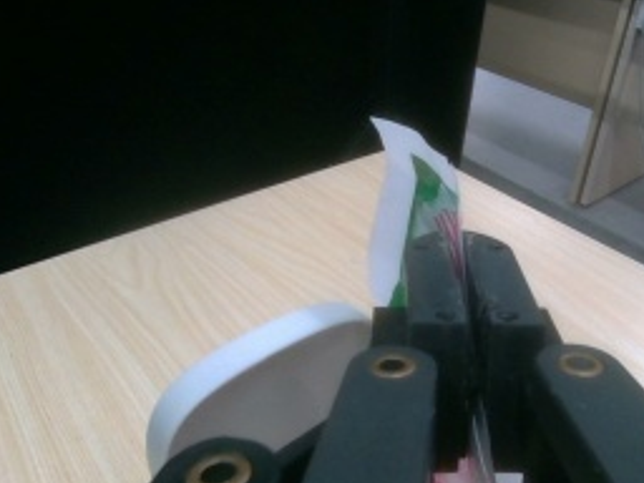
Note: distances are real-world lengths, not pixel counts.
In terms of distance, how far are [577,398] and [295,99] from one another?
108.3 centimetres

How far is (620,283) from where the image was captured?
434mm

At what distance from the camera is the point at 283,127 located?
1.107 meters

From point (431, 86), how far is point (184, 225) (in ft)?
3.224

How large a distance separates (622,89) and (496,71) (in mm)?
476

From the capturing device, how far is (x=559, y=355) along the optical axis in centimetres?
6.7

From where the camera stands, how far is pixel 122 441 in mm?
335

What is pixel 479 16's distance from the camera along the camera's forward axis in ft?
4.280

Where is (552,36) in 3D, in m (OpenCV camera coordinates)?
(0.742, -0.663, 1.669)

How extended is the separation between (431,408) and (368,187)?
51.4 centimetres

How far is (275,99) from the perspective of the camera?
42.05 inches

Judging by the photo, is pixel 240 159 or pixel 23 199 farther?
pixel 240 159

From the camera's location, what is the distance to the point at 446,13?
1.258 m

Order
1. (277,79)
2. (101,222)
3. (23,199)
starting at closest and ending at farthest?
(23,199)
(101,222)
(277,79)

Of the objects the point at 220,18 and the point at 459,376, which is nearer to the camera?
the point at 459,376

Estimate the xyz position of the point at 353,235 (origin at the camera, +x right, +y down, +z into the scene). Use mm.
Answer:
(30, -6, 498)

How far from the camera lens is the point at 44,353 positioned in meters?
0.395

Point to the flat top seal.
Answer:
(406,205)
